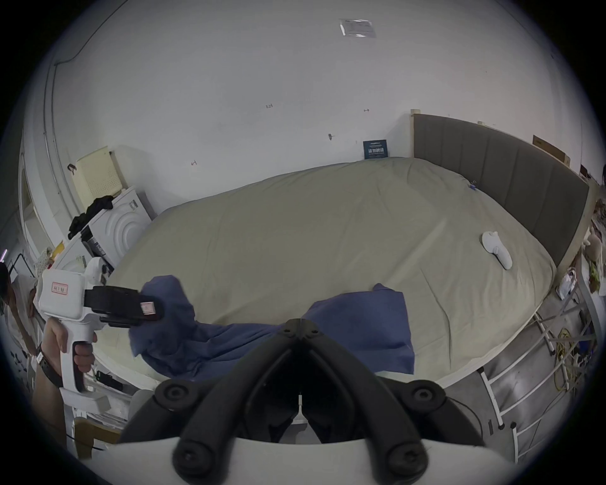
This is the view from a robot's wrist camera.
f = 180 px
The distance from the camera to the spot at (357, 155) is 1.104 m.
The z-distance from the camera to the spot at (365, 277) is 0.382 m.
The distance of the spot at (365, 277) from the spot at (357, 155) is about 1.015 m.
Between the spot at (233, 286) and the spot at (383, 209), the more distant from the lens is the spot at (383, 209).
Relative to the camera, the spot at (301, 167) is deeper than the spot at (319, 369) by 1.083 m.
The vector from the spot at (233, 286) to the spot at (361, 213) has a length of 0.449 m.
